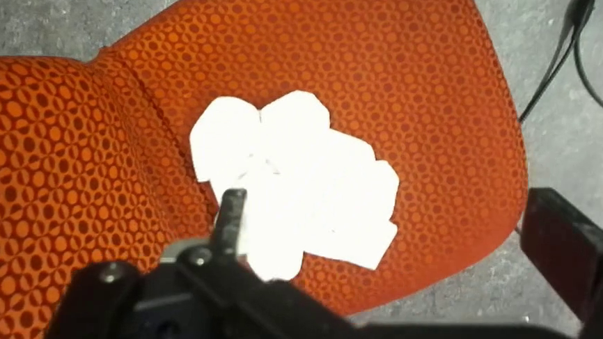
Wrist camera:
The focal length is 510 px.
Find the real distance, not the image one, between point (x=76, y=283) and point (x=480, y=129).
approximately 0.652 meters
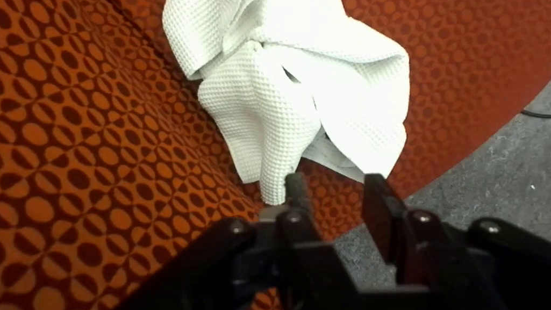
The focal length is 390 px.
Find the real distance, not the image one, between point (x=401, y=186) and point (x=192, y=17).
approximately 0.299 meters
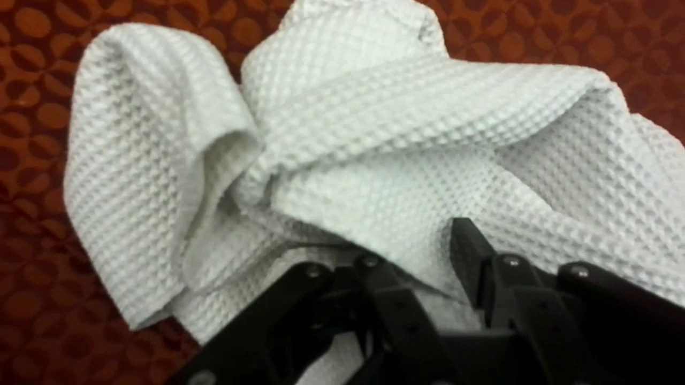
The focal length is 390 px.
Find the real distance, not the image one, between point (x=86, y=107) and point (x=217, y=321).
approximately 0.108 meters
